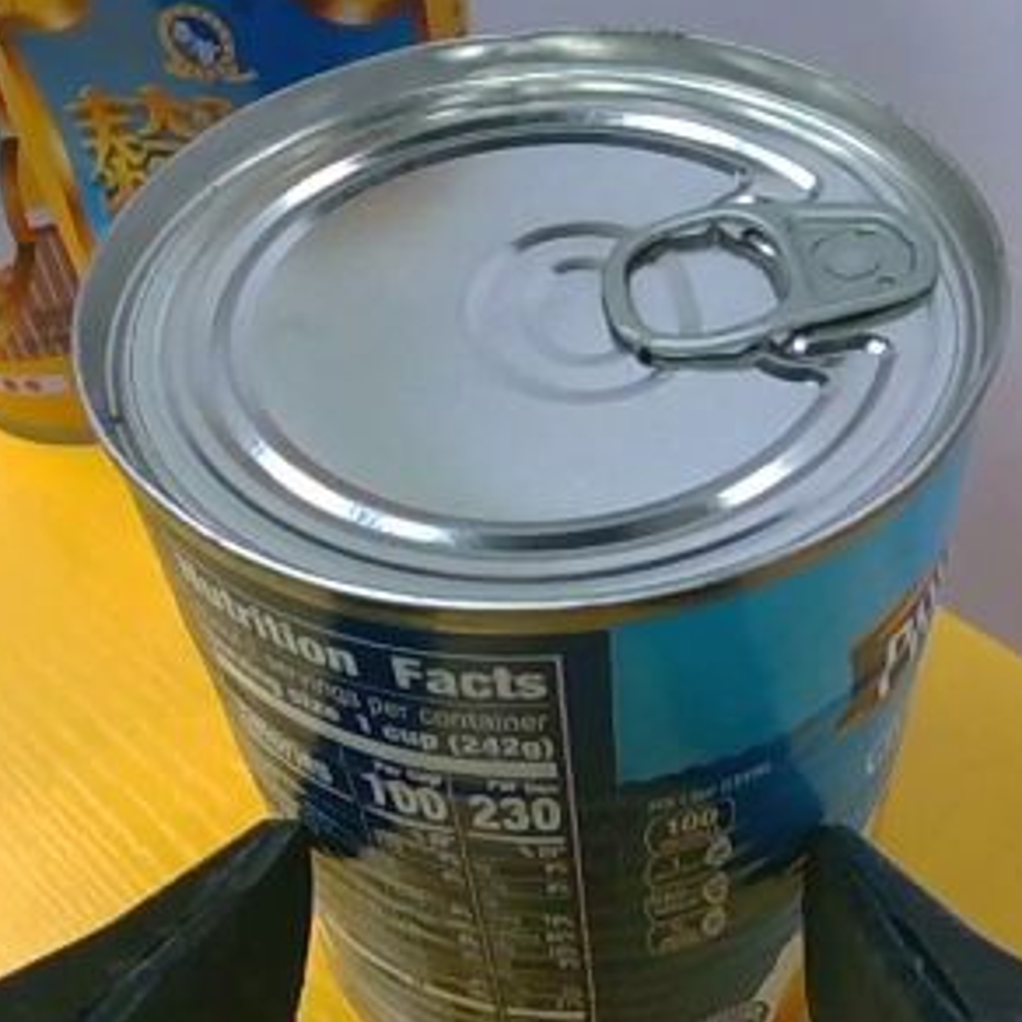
**Question:** How wide do my fingers need to spread to hold the grey-lidded can, in m? Reply in plain English.
**Answer:** 0.076 m

**Question:** What's the overall length of the grey-lidded can, in m? Reply in plain English.
**Answer:** Estimated 0.124 m.

